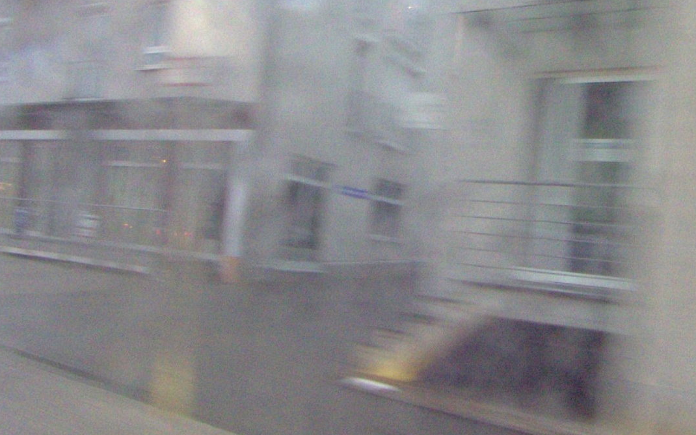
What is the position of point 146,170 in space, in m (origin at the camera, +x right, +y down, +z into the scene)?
(-4.58, -1.00, 15.70)

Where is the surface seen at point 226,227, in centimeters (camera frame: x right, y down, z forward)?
(-251, 24, 1399)

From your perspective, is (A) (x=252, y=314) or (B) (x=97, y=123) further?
(B) (x=97, y=123)

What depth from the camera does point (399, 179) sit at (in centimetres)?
1831

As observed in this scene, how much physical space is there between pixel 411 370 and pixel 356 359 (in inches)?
24.6

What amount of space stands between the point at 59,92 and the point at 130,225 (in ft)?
14.7

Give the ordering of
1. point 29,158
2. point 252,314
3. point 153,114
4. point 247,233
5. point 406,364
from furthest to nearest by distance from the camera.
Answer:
point 29,158
point 153,114
point 247,233
point 252,314
point 406,364

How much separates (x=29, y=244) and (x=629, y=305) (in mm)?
13841

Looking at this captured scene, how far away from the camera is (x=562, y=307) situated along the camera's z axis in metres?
5.56

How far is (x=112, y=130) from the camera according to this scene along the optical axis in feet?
53.4

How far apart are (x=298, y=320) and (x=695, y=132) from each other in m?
6.17

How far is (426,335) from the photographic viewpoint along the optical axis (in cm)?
634

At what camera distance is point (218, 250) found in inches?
548

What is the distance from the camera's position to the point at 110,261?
13683 mm

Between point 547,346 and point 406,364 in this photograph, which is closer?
point 406,364

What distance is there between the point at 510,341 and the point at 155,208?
1027cm

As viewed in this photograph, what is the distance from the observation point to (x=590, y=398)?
22.9 feet

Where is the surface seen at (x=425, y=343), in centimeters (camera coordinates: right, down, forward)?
(78, 122, 635)

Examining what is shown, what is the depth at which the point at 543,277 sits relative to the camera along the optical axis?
7449 mm

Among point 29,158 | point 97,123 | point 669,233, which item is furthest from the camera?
point 29,158

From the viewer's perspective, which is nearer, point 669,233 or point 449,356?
point 669,233

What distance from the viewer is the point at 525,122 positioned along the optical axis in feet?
25.3

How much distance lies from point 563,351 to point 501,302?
1937mm
